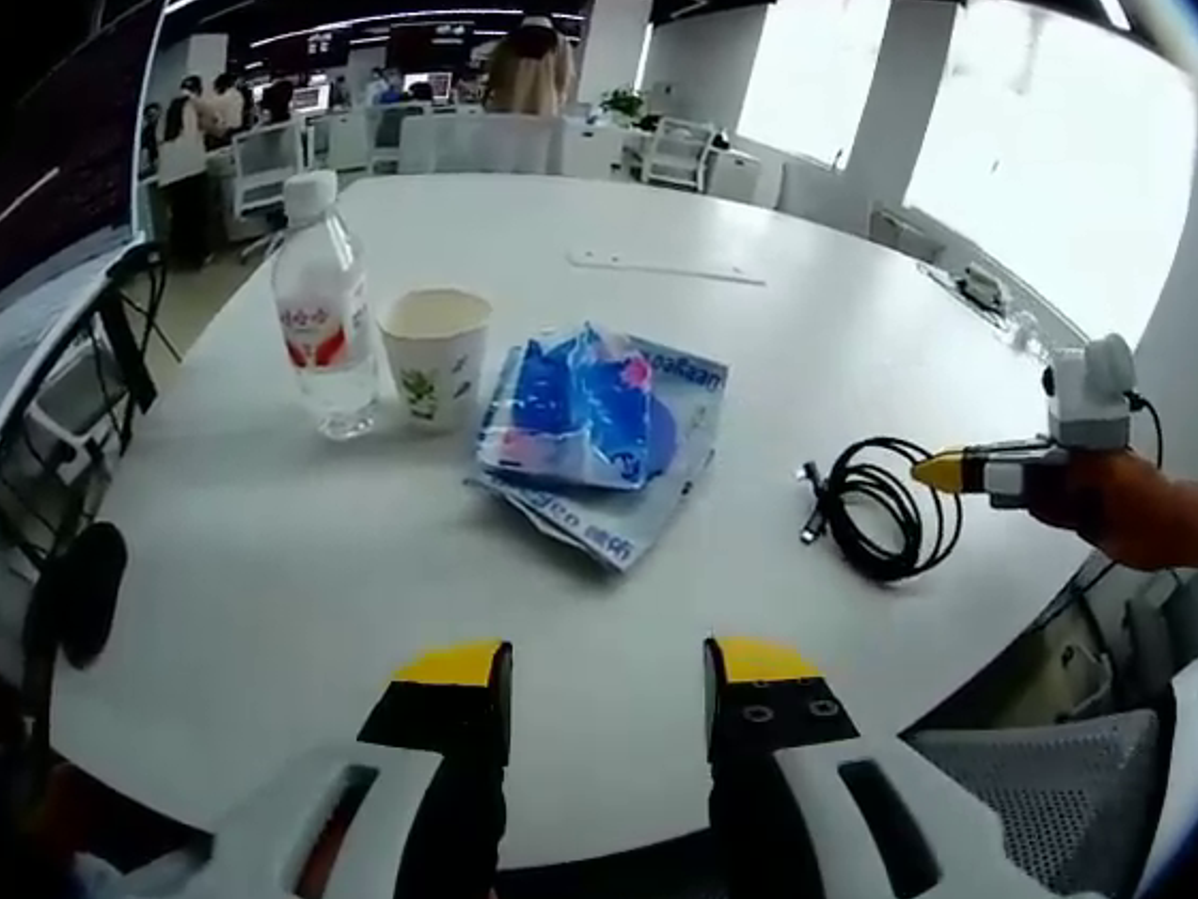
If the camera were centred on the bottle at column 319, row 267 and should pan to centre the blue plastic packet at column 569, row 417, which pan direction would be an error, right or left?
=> Left.
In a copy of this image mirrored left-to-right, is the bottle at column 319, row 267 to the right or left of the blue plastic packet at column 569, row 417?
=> Right.
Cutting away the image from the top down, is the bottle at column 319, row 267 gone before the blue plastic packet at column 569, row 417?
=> Yes.
